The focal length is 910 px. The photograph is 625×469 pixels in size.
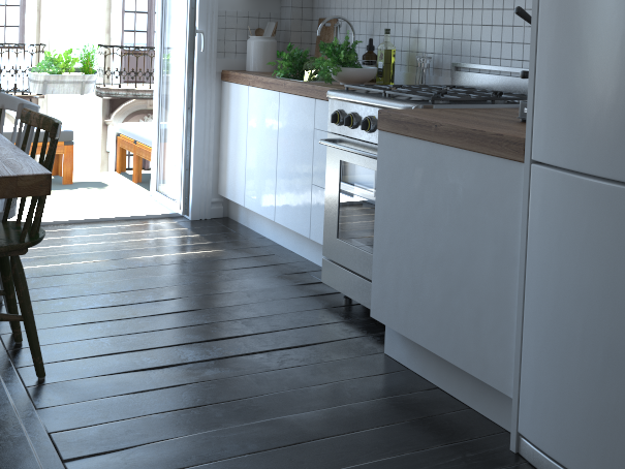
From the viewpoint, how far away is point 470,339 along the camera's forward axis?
280 centimetres

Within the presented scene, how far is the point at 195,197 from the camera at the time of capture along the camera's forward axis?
5379mm

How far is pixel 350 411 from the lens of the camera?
289 centimetres

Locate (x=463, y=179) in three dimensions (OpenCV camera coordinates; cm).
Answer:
(46, -16, 276)

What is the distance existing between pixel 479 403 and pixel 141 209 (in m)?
3.14

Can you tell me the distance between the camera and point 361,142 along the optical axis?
3.64 metres

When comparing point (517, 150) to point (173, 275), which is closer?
point (517, 150)

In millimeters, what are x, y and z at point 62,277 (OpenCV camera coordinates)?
(-1105, 180, 4185)

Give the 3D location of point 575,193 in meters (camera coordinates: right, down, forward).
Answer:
(0.67, -0.10, 2.30)

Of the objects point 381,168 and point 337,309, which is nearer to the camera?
point 381,168

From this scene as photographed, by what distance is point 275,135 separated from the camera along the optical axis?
15.4 ft

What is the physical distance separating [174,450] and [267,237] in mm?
2488

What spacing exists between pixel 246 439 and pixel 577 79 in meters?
1.35

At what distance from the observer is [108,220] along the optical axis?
17.4 ft

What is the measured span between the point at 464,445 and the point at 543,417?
0.92 ft

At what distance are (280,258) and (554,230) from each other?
2.37m

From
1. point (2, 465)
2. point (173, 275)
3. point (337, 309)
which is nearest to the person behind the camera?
point (2, 465)

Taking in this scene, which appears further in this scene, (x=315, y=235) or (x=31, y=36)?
(x=31, y=36)

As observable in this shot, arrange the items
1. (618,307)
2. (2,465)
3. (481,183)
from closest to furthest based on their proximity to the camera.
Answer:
(618,307) → (2,465) → (481,183)

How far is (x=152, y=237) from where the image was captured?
4.97m

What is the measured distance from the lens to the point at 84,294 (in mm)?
3946

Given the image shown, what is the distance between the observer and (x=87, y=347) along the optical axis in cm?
335

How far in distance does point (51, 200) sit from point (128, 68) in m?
7.64
